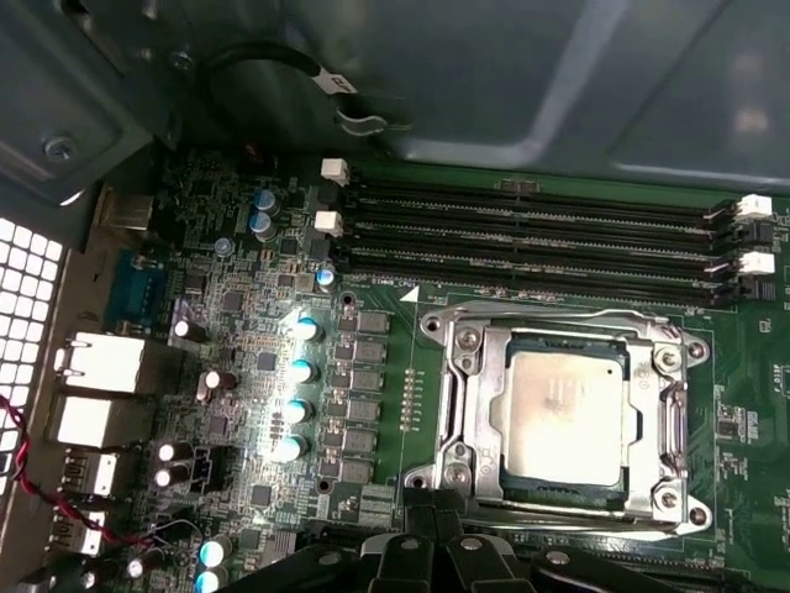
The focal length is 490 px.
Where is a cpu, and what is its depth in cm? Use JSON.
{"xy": [565, 414], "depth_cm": 16.3}
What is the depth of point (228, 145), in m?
0.19
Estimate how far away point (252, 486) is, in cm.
17.0
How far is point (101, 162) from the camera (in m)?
0.14
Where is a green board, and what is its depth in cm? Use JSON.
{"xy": [247, 346], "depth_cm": 18.0}
